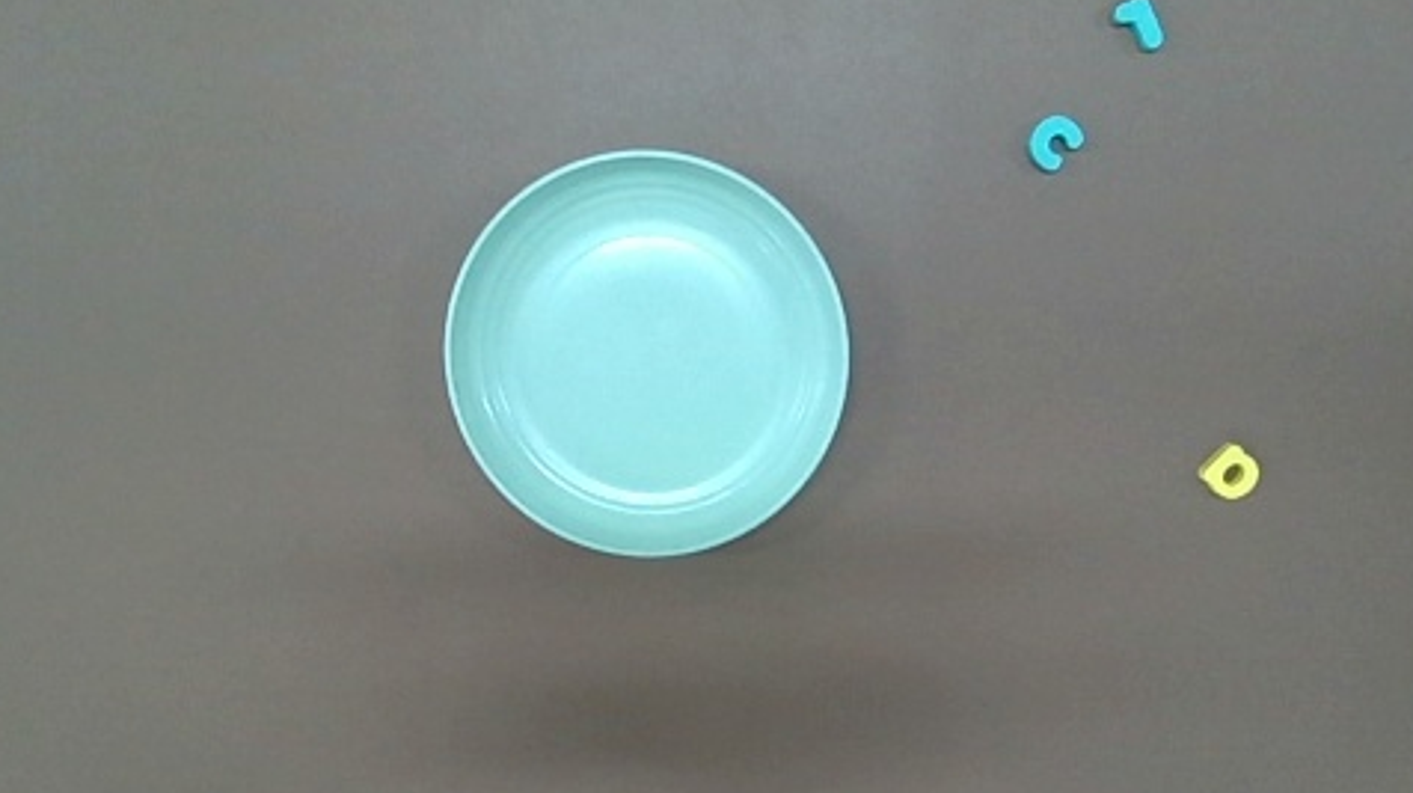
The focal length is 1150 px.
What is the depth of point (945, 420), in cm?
59.1
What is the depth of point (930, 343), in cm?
58.2
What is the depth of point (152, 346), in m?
0.589
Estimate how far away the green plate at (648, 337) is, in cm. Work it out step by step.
True size ≈ 19.6 cm
Edges: (647, 152), (647, 556)
Size in the image = 556 - 152 = 404 px
Depth = focal length · true size / size in the image = 1150 · 19.6 / 404 = 55.8 cm
